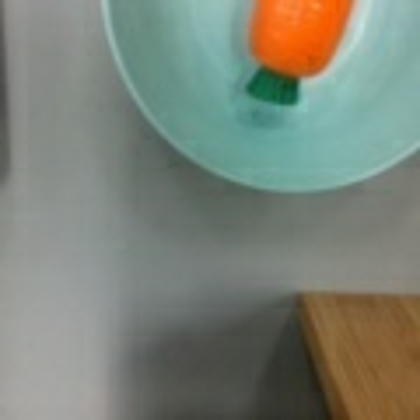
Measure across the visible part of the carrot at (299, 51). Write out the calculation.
Real size ≈ 2.9 cm
Endpoints: (252, 49), (332, 53)
Size in pixels = √((332 - 252)² + (53 - 49)²) = 80 px
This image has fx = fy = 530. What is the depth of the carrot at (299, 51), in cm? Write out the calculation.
Depth = focal length × real size / size in pixels = 530 × 2.9 / 80 = 19.2 cm
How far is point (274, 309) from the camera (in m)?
0.263
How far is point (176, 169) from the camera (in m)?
0.236
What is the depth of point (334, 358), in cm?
21.0
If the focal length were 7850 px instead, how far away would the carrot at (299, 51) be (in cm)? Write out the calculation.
Depth = focal length × real size / size in pixels = 7850 × 2.9 / 80 = 284.6 cm
